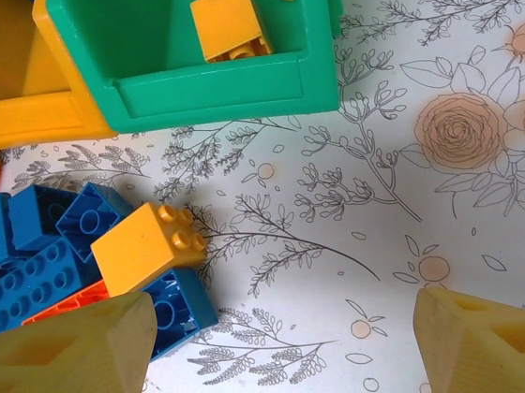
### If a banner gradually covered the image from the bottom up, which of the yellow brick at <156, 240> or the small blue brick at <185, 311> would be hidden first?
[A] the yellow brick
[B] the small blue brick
B

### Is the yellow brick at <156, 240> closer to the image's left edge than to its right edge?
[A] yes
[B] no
A

